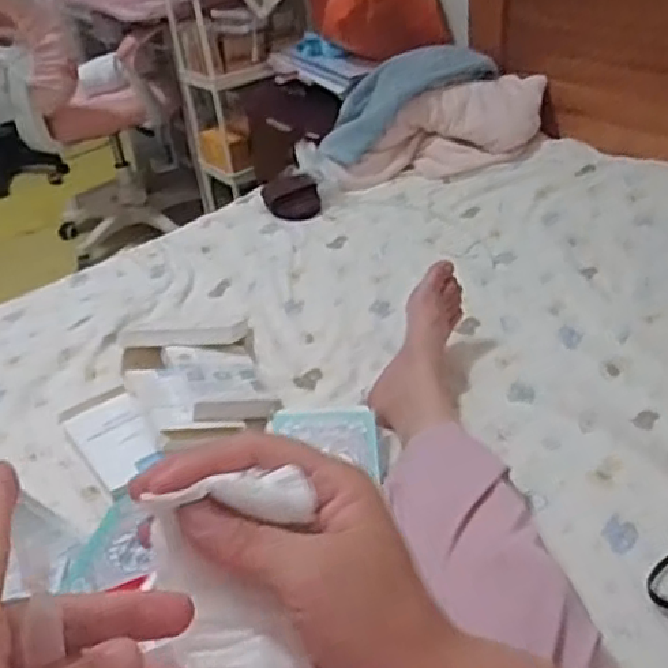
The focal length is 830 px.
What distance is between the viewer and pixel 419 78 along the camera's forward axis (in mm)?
1565

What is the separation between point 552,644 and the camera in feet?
1.904

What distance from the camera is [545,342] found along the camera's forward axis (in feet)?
3.532

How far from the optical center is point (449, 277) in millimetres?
1030

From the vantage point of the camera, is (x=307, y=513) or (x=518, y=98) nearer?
(x=307, y=513)

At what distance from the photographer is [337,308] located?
120.3 centimetres

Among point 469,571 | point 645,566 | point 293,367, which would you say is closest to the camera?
point 469,571

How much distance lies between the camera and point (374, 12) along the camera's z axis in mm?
1804

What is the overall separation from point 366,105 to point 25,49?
1073 millimetres

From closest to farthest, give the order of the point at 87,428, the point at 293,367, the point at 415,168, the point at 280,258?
the point at 87,428
the point at 293,367
the point at 280,258
the point at 415,168

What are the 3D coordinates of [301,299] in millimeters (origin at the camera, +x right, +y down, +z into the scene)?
(-48, -53, 1238)

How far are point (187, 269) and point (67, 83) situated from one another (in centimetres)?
111.7

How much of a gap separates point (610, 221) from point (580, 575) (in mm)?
695

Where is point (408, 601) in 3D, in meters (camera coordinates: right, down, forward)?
(0.024, 0.088, 0.280)

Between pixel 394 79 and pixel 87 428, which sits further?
pixel 394 79

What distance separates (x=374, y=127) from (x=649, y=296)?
621 mm

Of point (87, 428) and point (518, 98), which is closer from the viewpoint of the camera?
point (87, 428)

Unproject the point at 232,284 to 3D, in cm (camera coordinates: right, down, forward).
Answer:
(-16.0, -7.9, 129.7)

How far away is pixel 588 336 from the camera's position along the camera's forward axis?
1.069m

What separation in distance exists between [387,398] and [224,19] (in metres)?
1.413

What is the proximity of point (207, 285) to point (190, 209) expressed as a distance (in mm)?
1199

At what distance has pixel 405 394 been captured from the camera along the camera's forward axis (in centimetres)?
96.9

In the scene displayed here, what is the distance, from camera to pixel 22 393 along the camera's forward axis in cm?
110.4
